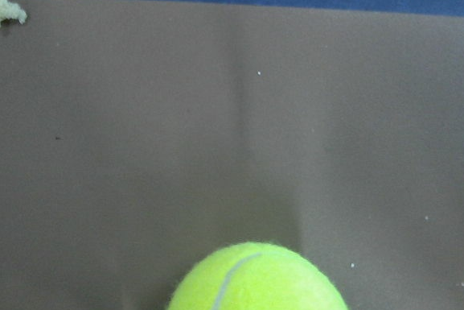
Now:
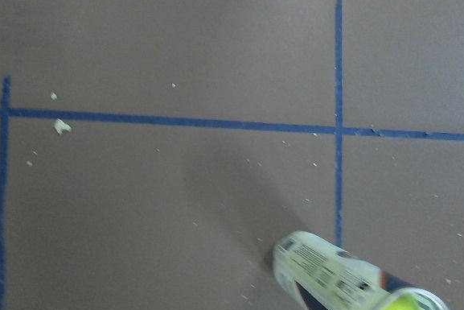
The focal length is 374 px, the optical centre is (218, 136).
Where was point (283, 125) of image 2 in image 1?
out of view
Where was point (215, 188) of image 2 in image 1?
[408, 175]
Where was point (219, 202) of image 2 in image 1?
[417, 213]
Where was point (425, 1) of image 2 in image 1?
out of view
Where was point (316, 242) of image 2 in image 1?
out of view
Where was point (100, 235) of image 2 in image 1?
[109, 303]
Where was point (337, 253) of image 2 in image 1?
out of view
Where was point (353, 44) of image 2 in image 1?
out of view
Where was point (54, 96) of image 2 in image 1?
out of view
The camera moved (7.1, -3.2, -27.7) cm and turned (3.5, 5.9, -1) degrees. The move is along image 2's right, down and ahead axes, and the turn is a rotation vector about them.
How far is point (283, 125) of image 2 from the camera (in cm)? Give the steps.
In image 1: out of view, so can't triangulate
Depth ≈ 47.0 cm
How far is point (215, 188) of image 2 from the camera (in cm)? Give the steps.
In image 1: (408, 175)
Lens distortion: small
Without the rotation = (408, 175) rotated by (-3.5, -5.9, 1) degrees = (362, 199)
Shift in x = 362 − 215 = 147 px
Pixels from centre = 362 − 218 = 144 px
Depth = (focal length × move right − pixels from centre × move ahead) / shift = (374 × 7.1 − 144 × (-27.7)) / 147 = (2655.4 − (-3988.8)) / 147 = 6644.2 / 147 = 45.2 cm
